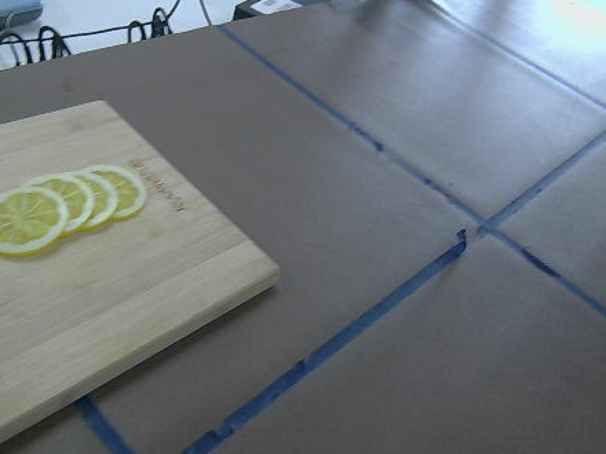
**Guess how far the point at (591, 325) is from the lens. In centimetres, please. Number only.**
56.0

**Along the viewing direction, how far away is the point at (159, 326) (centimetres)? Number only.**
40.2

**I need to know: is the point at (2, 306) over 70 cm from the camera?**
No

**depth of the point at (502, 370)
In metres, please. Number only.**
0.490

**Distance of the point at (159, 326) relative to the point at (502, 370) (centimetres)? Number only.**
25.7

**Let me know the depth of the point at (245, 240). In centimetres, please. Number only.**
48.1

